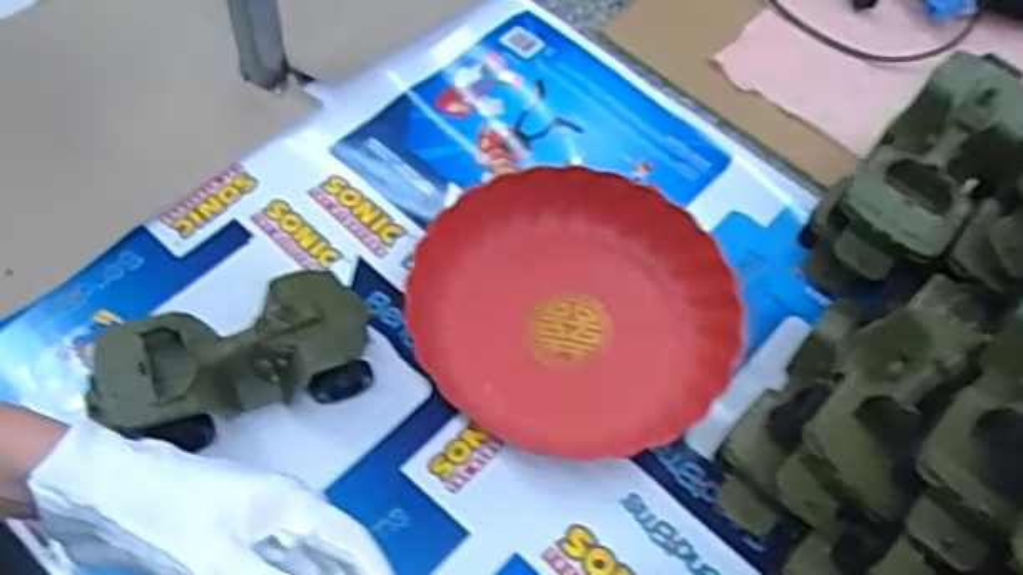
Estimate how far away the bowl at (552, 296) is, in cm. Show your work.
Opposite edges: (404, 313), (743, 313)
Actual size: about 25.7 cm
Size in the image = 743 - 404 = 339 px
Focal length: about 930 px
Distance from the camera = focal length * actual size / size in the image = 930 * 25.7 / 339 = 70.5 cm
